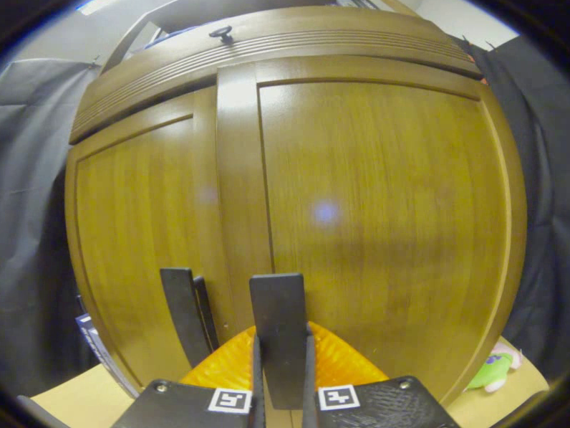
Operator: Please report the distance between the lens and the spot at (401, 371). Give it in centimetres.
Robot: 15 centimetres
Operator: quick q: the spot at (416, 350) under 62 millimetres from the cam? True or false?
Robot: false
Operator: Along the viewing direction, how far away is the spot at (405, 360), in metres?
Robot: 0.15 metres
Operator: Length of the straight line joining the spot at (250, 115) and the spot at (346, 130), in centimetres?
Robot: 7 centimetres
